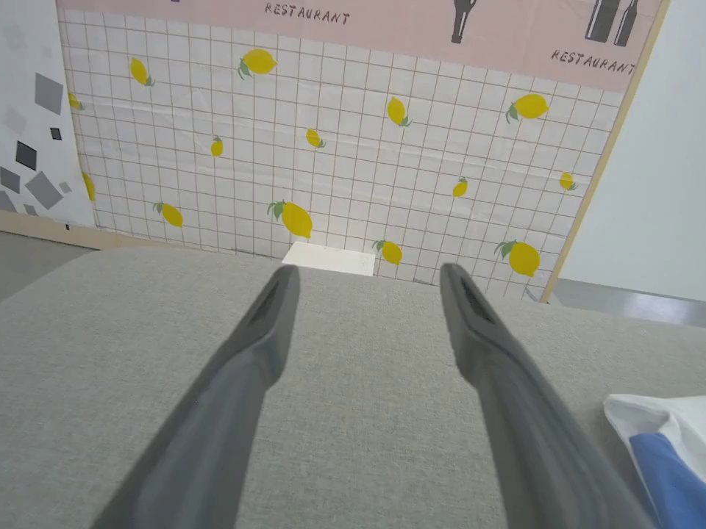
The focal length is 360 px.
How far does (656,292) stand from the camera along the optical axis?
1.136 m

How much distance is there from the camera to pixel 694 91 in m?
0.861

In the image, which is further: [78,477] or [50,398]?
[50,398]

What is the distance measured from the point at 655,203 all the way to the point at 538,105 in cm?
56.0

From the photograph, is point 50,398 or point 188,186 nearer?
point 50,398

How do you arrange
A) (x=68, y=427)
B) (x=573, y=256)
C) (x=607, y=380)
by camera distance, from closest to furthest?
1. (x=68, y=427)
2. (x=607, y=380)
3. (x=573, y=256)

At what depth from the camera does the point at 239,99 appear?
0.817 meters

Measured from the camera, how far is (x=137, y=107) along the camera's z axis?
85.0cm

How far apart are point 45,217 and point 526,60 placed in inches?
52.45

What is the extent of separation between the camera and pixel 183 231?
1006 millimetres

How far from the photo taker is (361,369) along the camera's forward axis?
288 mm

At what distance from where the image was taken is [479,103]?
769 millimetres

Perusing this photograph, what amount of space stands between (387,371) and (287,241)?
74.0 cm

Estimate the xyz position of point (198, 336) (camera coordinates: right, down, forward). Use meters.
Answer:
(-0.129, 0.059, 0.303)

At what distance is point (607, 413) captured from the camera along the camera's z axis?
26.4cm

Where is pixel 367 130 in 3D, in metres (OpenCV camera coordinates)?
(0.032, -0.310, 0.821)

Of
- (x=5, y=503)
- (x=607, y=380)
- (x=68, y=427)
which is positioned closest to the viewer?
(x=5, y=503)

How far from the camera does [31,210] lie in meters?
1.029

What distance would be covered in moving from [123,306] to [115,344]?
0.058 metres

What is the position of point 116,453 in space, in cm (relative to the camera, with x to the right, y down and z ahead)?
(-13.6, 10.9, 20.8)

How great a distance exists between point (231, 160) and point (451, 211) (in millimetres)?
559

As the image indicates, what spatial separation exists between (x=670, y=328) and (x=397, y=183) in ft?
1.953

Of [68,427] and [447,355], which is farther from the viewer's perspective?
[447,355]
